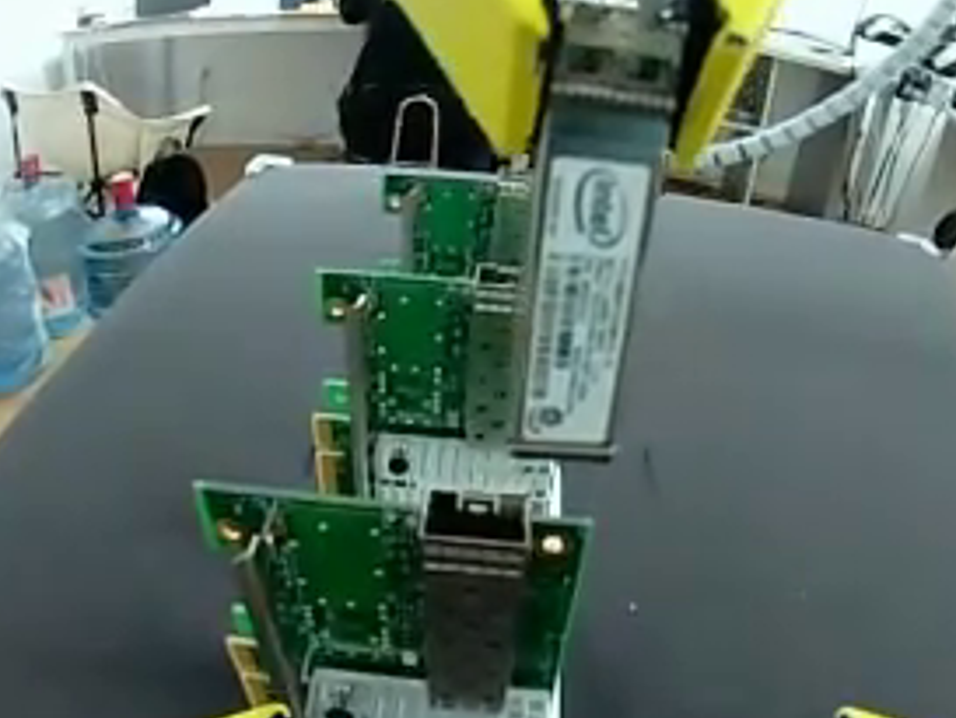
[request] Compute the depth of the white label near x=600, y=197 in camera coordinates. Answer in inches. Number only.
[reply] 3
